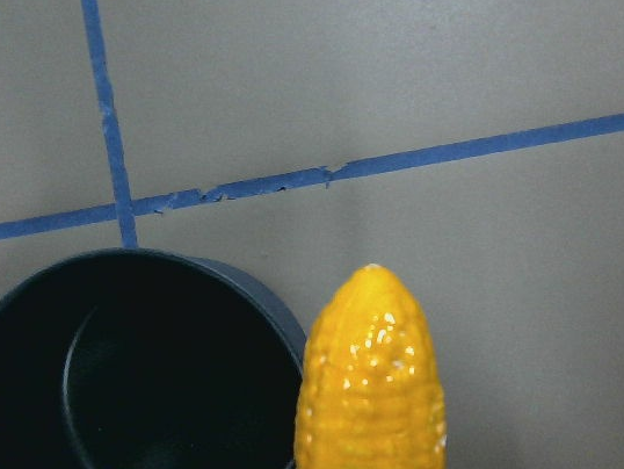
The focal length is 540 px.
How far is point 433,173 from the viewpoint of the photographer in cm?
32.2

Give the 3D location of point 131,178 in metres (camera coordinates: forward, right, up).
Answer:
(0.337, -0.112, 0.035)

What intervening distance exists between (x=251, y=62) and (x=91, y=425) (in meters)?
0.24

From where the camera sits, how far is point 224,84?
0.33m

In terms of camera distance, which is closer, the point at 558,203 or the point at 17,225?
the point at 558,203

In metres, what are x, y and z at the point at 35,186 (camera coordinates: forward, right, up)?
(0.342, -0.174, 0.030)

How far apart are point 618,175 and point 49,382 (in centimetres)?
35.9

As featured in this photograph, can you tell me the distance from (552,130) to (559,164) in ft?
0.07

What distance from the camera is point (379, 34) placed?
1.067ft

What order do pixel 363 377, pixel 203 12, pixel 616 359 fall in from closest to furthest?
1. pixel 363 377
2. pixel 616 359
3. pixel 203 12

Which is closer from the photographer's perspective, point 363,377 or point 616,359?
point 363,377

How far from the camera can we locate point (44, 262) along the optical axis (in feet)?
1.12

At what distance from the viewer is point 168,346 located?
331mm

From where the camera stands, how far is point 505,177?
0.32 metres

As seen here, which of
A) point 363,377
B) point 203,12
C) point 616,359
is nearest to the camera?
point 363,377

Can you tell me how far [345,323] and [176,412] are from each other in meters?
0.23

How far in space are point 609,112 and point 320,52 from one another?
0.17 meters

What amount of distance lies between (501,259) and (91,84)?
0.28 m

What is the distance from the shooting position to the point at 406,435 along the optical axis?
0.13 m

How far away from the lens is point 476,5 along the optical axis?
321 mm

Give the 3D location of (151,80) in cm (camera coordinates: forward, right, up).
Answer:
(33.6, -10.0, 9.6)

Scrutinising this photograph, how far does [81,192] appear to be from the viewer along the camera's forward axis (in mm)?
339

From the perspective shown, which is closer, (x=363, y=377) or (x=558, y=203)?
(x=363, y=377)
